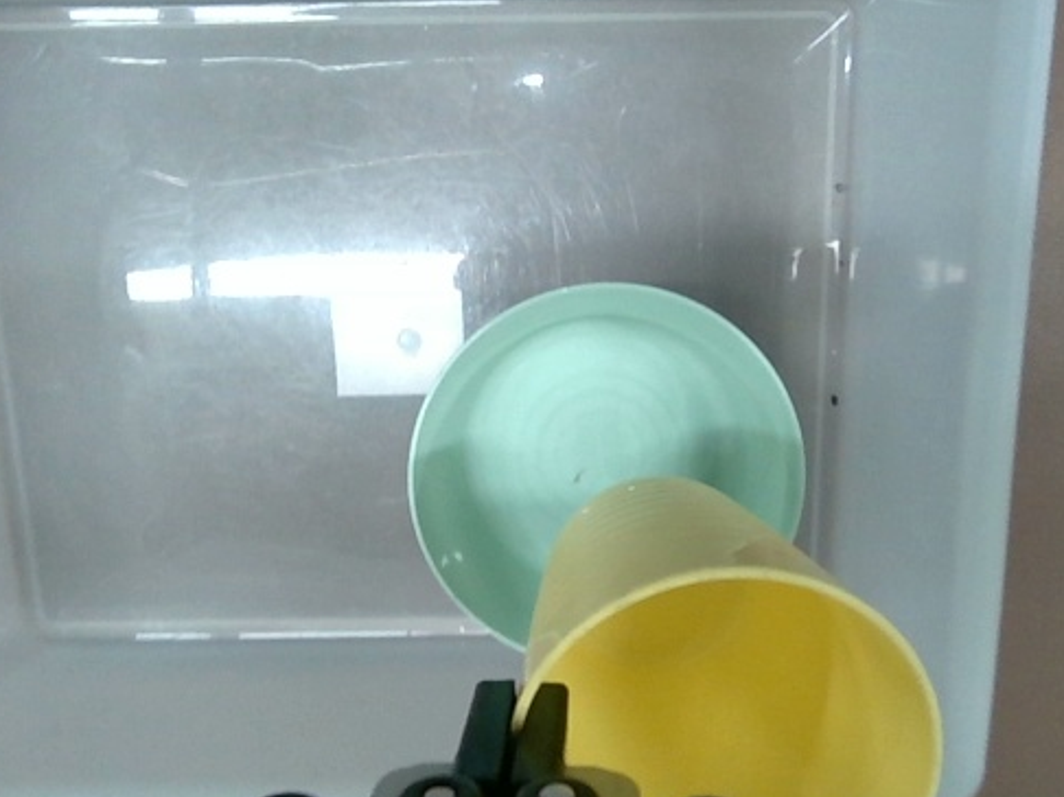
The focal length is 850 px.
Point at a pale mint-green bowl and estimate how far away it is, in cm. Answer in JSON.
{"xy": [596, 386], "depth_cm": 29.7}
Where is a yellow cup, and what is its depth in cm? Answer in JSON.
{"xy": [727, 675], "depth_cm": 21.7}
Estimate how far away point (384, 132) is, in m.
0.28
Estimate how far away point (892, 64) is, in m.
0.26
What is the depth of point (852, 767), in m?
0.17
